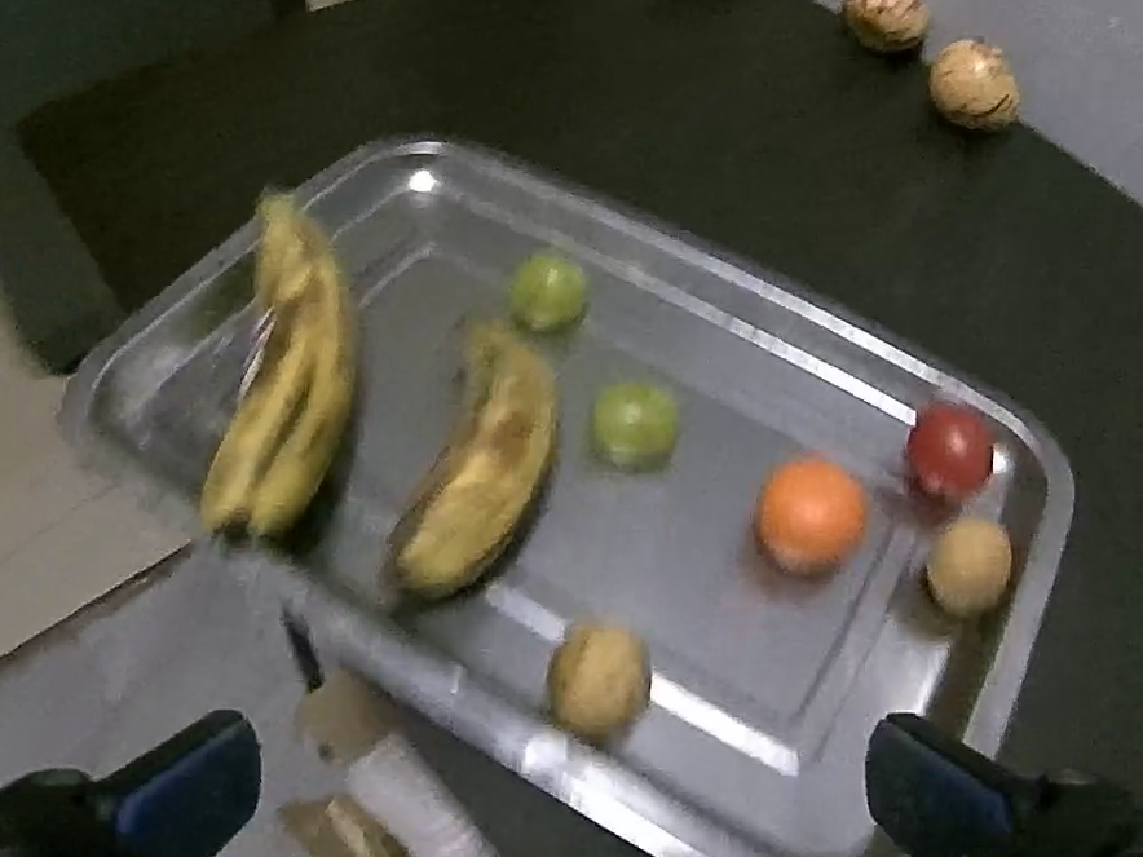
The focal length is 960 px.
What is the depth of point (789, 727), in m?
0.26
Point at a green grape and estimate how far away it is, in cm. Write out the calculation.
Location: (635, 418)
Endpoints: (591, 425), (678, 425)
Apparent size = 678 - 591 = 87 px
Real size ~ 2.7 cm
Distance = focal length * real size / apparent size = 960 * 2.7 / 87 = 29.8 cm
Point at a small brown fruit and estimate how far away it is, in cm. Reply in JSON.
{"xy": [974, 91], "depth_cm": 44.0}
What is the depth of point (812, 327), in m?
0.34
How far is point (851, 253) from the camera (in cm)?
38.7
